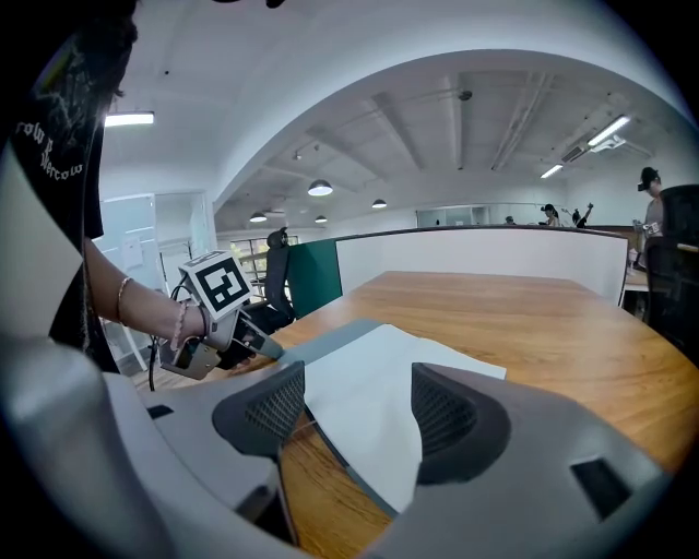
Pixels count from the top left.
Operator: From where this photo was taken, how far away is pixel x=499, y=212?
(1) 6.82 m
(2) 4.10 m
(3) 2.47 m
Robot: 2
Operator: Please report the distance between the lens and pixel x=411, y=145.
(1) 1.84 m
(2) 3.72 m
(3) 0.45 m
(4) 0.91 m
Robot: 2
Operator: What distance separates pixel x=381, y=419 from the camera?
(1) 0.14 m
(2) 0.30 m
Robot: 1
